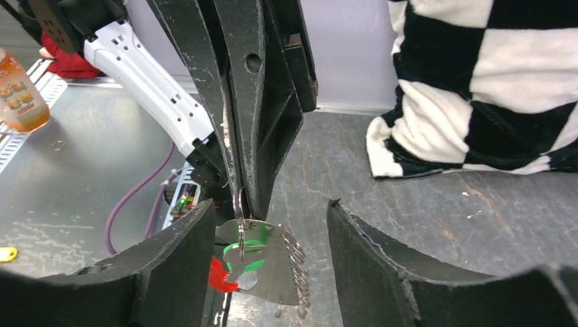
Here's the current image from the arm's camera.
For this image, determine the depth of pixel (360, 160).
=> Looks like 24.9 inches.
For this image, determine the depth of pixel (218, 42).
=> Looks like 6.3 inches.
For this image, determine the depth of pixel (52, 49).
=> Looks like 30.1 inches.
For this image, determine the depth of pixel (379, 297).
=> Looks like 3.0 inches.
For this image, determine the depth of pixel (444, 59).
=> Looks like 19.4 inches.
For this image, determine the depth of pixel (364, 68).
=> Looks like 27.8 inches.
